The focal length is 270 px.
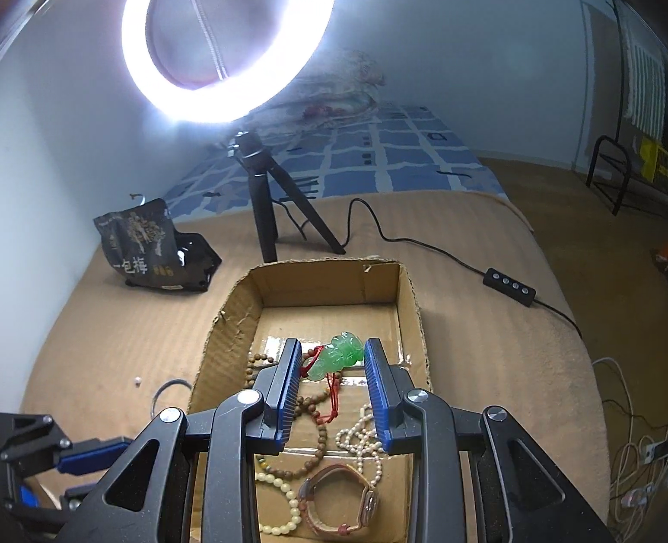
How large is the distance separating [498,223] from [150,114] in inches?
41.86

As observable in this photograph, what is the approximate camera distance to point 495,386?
0.644ft

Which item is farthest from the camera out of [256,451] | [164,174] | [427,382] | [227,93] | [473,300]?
[164,174]

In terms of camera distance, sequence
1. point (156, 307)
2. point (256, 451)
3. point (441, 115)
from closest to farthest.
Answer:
1. point (256, 451)
2. point (156, 307)
3. point (441, 115)

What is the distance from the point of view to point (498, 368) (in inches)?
8.20

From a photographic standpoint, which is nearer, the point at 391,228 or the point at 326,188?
the point at 391,228

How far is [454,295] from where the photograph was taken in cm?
28.1

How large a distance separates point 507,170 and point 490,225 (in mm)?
1234

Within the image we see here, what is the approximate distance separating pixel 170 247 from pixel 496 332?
1.326 ft

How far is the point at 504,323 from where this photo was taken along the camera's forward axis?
241 mm

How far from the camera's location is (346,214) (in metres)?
0.434

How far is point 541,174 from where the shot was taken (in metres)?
1.146

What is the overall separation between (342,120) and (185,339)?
92.5 cm

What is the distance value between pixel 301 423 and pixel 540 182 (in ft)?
5.249

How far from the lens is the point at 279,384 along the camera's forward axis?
84 mm

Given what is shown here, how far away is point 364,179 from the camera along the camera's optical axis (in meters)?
0.544

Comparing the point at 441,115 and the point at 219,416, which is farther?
the point at 441,115

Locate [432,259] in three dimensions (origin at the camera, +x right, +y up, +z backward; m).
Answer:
(0.127, 0.016, -0.328)

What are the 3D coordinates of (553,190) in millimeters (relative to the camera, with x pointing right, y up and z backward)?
(1177, 443, -1014)

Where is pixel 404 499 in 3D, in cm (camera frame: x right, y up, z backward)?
(5.4, -17.1, -14.0)

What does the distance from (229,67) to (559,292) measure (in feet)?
1.502

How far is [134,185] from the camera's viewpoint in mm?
644

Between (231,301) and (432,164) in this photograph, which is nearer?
(231,301)
